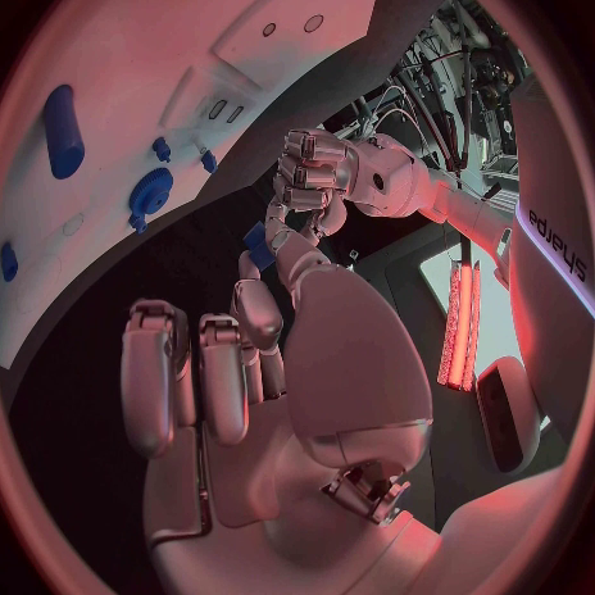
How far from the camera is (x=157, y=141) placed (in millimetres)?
103

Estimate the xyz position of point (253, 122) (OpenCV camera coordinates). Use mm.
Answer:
(-69, -225, 215)

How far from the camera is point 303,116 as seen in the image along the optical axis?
32.5 centimetres

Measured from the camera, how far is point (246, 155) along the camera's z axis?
0.338 metres

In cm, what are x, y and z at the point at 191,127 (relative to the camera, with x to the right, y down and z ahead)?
(-10.5, -13.7, 12.0)

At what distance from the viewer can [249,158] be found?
0.362 meters

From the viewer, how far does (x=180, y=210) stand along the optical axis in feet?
0.980

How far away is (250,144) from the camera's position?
0.292 meters

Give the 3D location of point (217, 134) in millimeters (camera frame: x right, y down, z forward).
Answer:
(-106, -177, 176)

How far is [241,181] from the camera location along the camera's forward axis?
512 millimetres

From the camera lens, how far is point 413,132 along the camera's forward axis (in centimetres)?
85.5

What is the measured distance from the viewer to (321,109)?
0.346 metres
